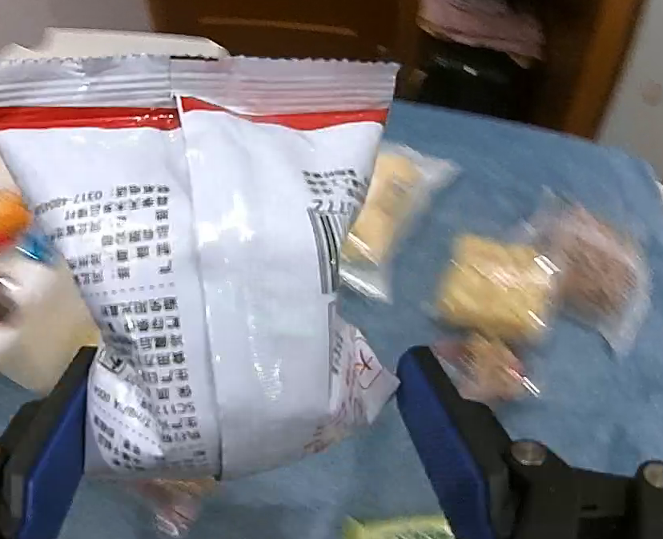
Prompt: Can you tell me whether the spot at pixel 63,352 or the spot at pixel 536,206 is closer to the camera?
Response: the spot at pixel 63,352

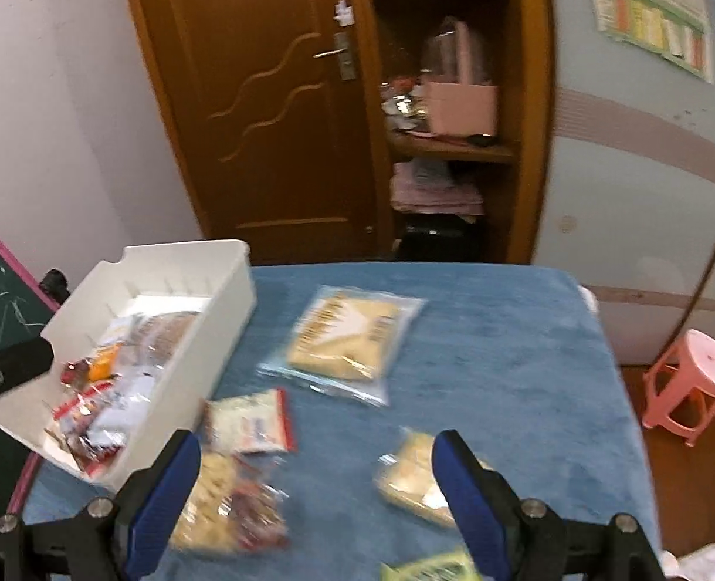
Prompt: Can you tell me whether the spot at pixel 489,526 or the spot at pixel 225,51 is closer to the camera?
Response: the spot at pixel 489,526

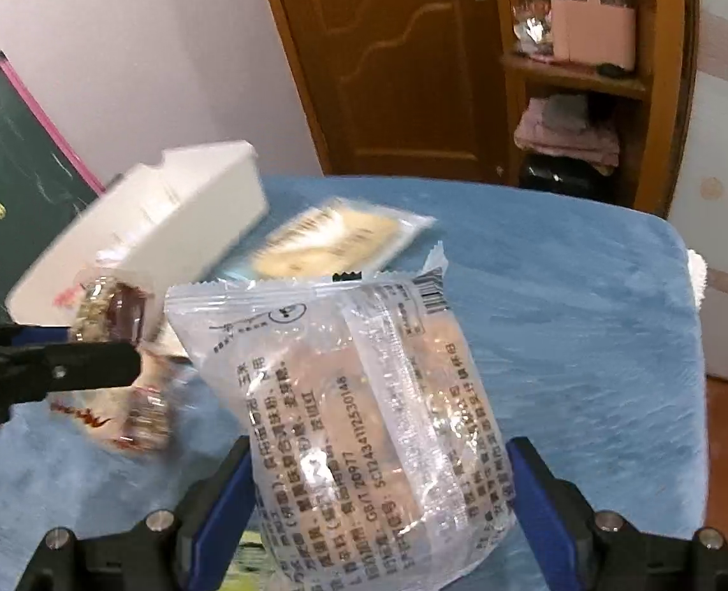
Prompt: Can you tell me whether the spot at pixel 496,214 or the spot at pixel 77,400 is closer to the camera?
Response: the spot at pixel 77,400

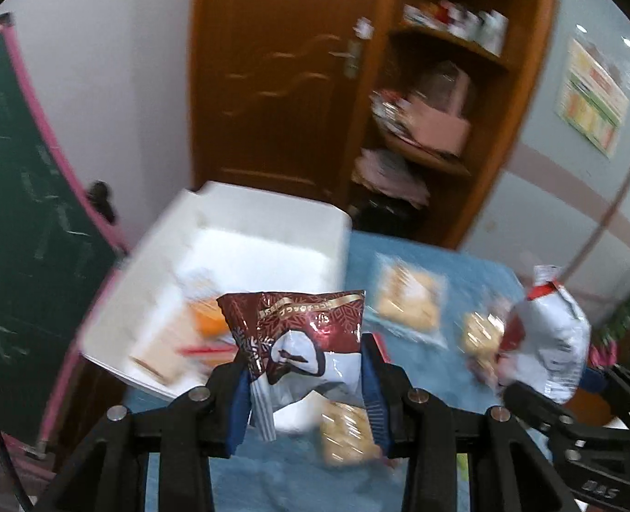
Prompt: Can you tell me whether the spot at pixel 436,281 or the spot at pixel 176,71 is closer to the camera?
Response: the spot at pixel 436,281

